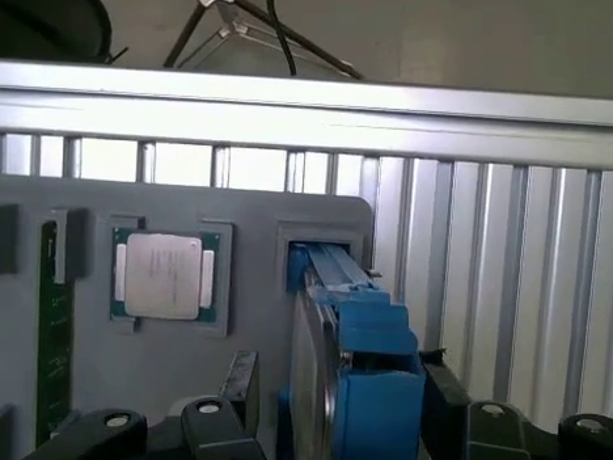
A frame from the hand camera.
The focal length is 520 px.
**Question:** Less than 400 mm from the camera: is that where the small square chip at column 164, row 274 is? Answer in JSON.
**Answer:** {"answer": true}

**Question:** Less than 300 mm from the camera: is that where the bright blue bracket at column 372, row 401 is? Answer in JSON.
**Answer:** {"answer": true}

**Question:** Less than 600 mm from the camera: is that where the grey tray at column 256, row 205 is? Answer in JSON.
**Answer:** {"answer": true}

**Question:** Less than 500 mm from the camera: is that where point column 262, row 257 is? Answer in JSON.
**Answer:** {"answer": true}

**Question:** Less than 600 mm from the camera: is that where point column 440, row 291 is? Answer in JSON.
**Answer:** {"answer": true}

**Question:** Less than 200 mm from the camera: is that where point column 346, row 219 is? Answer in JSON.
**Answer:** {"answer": false}

